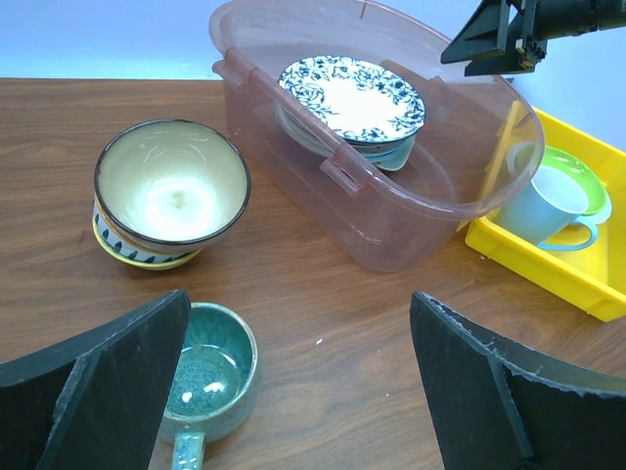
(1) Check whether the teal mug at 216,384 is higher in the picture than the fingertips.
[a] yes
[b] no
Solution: b
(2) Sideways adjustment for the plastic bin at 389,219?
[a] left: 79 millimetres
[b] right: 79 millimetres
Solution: b
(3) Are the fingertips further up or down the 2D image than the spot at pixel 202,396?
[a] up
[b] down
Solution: a
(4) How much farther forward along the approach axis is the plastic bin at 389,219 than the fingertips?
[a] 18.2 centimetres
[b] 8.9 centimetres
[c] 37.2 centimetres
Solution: a
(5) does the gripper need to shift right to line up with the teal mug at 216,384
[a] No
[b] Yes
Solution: a
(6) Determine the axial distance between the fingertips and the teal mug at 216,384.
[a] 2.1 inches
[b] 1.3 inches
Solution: a
